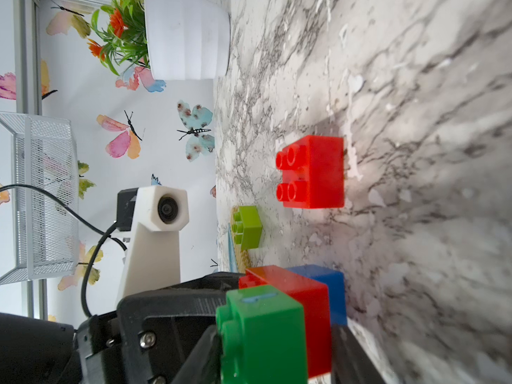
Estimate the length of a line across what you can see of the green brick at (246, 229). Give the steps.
True span ≈ 4.2 cm
Opposite edges: (243, 206), (249, 248)
Span in the image = √((249 - 243)² + (248 - 206)²) = 42 px
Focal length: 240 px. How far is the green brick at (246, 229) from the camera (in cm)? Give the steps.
Distance from the camera = focal length × true span / span in the image = 240 × 4.2 / 42 = 24.0 cm
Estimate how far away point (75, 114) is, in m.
0.565
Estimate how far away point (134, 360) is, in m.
0.115
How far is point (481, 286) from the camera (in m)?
0.061
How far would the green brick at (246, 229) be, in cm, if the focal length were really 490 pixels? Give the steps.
Distance from the camera = focal length × true span / span in the image = 490 × 4.2 / 42 = 49.0 cm
